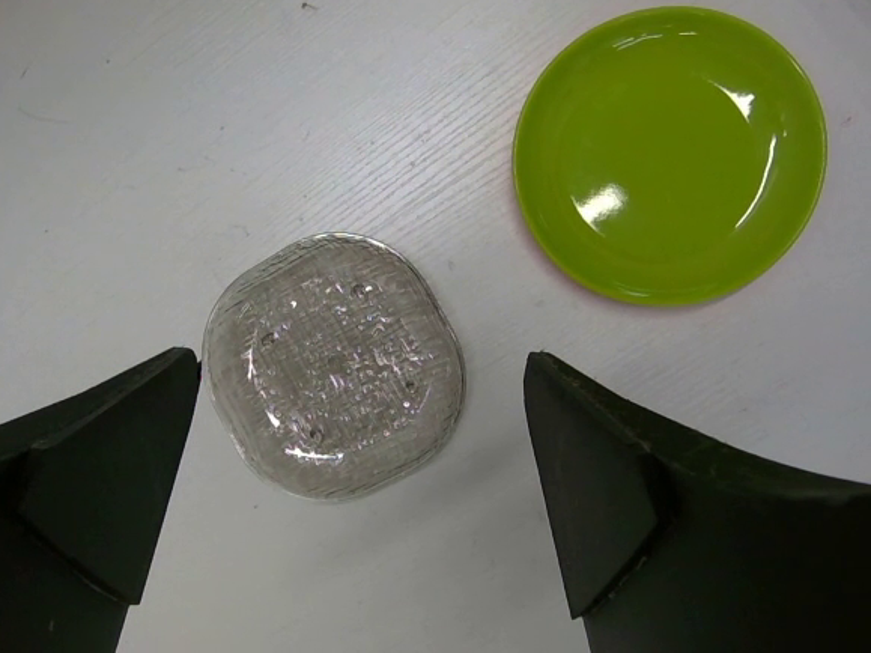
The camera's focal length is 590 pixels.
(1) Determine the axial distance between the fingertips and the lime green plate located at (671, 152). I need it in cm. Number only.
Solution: 17.5
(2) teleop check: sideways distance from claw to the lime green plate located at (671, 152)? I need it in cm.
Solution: right: 15.9
